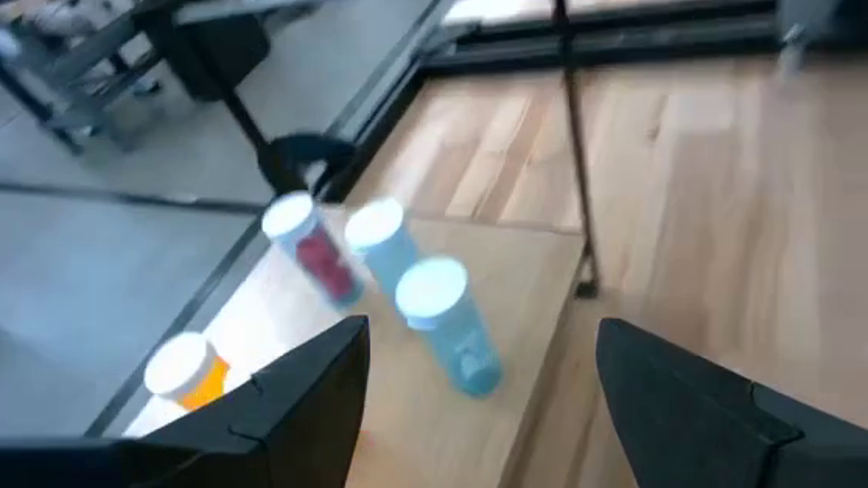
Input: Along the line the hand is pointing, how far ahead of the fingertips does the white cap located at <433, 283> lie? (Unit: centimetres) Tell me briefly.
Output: The axial distance from the jaws to the white cap located at <433, 283> is 5.9 cm.
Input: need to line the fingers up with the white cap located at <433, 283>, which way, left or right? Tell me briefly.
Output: To reach the white cap located at <433, 283>, the hand has to go left.
